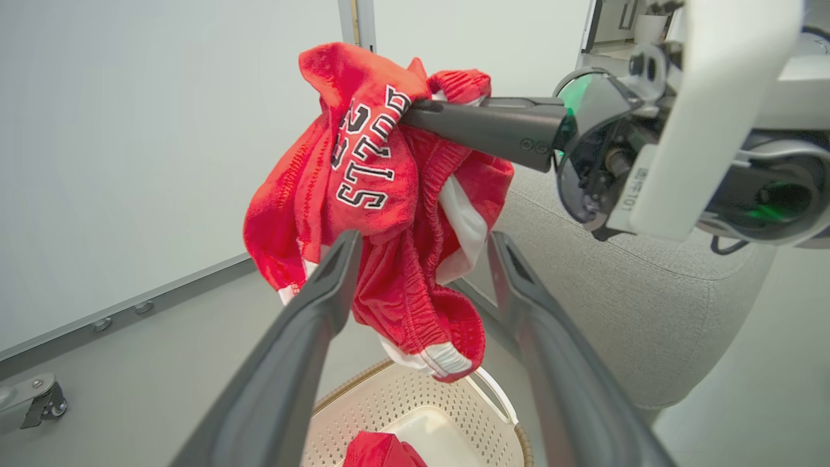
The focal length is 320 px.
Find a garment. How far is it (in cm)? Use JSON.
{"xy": [376, 449], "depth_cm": 46.3}
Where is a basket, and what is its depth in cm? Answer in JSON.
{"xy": [465, 433], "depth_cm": 49.8}
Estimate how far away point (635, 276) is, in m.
0.39
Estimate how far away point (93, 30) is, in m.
0.46
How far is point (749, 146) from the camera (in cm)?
10.3
